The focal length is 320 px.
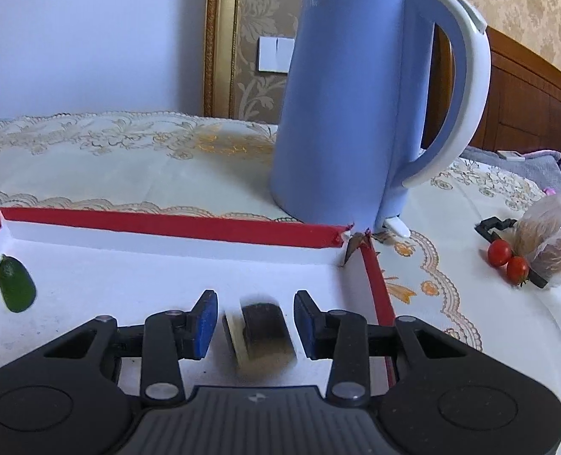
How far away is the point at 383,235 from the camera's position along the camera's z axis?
0.978 feet

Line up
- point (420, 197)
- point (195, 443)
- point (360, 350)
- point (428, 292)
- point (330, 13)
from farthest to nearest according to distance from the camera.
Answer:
point (420, 197) → point (428, 292) → point (330, 13) → point (360, 350) → point (195, 443)

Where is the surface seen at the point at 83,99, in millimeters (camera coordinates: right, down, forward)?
(-559, -370, 727)

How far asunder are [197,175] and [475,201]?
373 millimetres

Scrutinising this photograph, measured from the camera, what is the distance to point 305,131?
10.27 inches

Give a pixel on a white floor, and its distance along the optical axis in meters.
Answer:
[132, 286], 0.205 meters

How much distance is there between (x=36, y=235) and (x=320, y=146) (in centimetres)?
26.2

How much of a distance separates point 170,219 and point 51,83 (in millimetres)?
841

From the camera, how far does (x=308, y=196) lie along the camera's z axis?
284 millimetres

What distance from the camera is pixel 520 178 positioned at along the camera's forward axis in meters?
0.51

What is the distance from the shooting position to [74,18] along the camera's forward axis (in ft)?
1.92

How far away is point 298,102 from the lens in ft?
0.85

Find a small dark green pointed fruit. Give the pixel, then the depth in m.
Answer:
(16,285), 0.158 m

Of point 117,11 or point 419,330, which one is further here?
point 117,11

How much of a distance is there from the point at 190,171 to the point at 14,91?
82.9 centimetres

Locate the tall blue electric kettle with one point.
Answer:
(335,109)

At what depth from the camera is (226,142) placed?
0.43m

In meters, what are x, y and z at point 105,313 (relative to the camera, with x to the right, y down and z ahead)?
(-0.116, 0.058, 0.183)

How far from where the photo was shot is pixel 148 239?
0.748 feet

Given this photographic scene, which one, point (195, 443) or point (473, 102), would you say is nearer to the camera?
point (195, 443)
